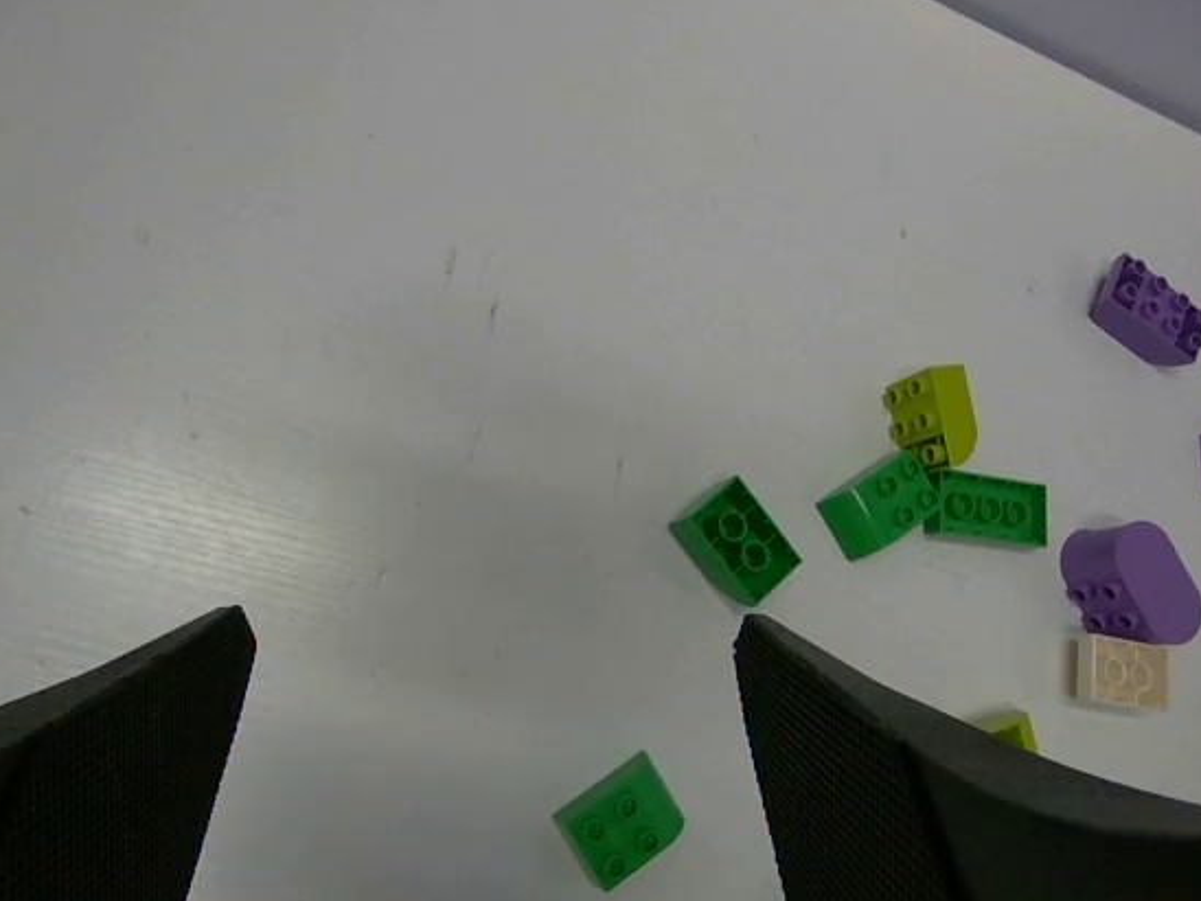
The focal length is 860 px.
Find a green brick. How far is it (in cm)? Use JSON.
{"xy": [619, 818], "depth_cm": 33.2}
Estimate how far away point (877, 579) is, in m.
0.399
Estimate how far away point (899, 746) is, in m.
0.088
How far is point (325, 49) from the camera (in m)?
0.363
